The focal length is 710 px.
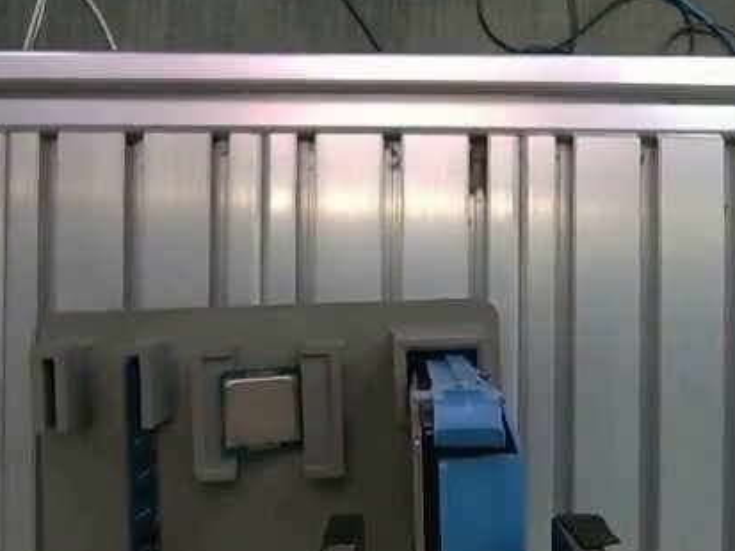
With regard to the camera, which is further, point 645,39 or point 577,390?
point 645,39

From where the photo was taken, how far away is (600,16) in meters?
1.164

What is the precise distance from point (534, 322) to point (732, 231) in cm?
10.6

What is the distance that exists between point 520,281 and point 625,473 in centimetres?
10.2

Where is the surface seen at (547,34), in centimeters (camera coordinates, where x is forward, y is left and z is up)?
(117.1, -30.4, 40.8)

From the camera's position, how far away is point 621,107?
0.323 m

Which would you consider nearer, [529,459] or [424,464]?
[424,464]

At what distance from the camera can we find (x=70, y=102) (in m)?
0.337

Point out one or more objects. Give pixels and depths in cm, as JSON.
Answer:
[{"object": "small square chip", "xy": [260, 411], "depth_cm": 31.2}]

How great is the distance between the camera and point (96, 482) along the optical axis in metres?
0.326

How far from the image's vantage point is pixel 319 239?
0.330m

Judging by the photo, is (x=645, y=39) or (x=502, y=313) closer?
(x=502, y=313)

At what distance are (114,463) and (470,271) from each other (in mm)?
183

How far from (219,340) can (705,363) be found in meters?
0.224

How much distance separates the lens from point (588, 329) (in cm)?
32.3

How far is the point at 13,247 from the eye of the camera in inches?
13.28

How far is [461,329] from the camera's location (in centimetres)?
30.6

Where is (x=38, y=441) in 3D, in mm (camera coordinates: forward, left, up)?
(335, 151, -77)
